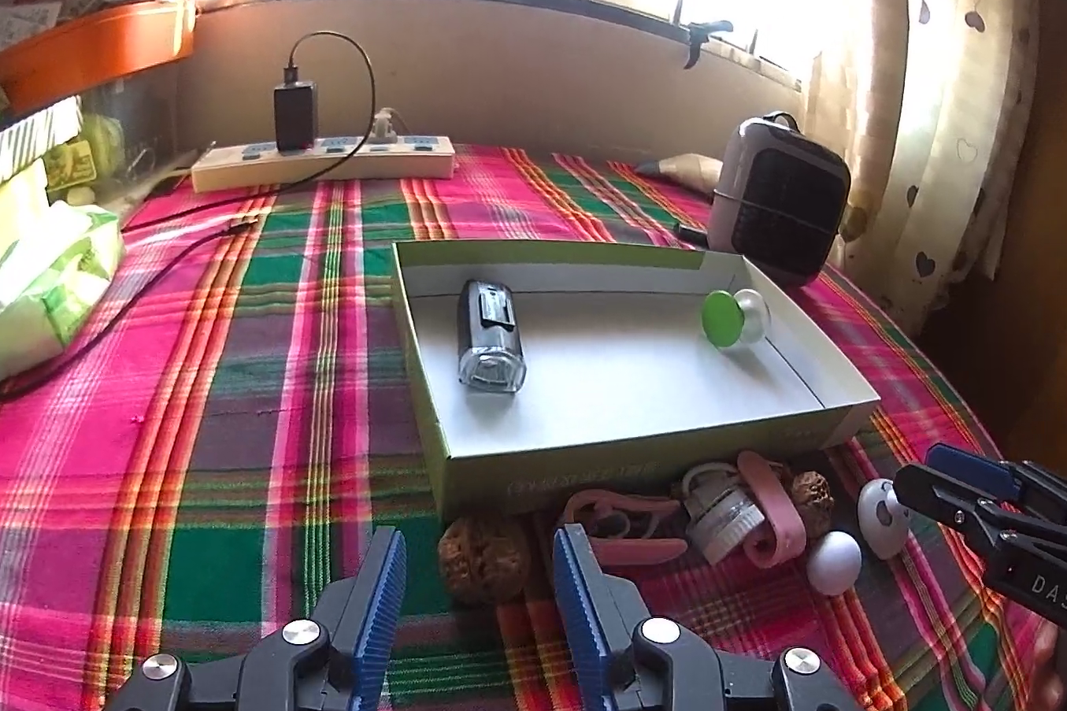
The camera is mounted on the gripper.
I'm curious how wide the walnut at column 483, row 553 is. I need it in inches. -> 1.1 in
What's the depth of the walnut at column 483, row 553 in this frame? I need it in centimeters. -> 13.7 cm
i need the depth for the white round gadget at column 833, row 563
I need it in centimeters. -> 14.5 cm
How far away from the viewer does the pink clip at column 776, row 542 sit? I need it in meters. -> 0.151 m
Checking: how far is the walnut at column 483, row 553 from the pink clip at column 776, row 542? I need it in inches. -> 4.3 in
